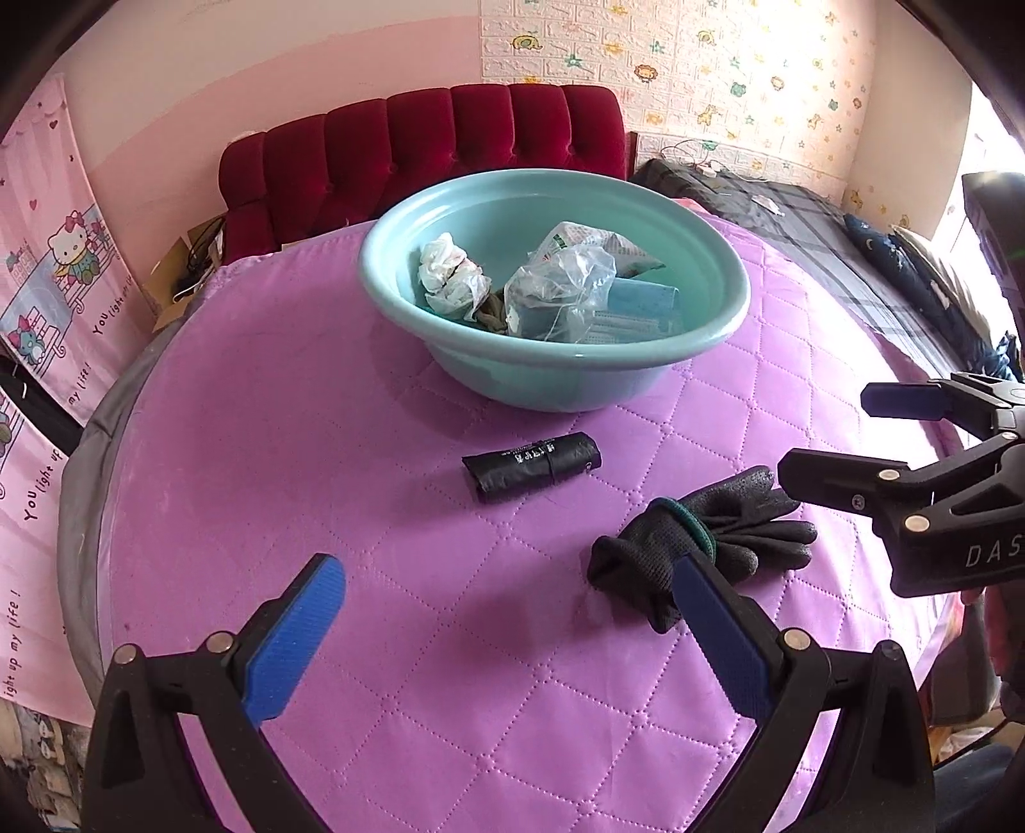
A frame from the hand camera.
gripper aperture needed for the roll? Approximately 26 millimeters.
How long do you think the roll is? It comes to about 78 millimeters.
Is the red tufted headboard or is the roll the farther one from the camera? That's the red tufted headboard.
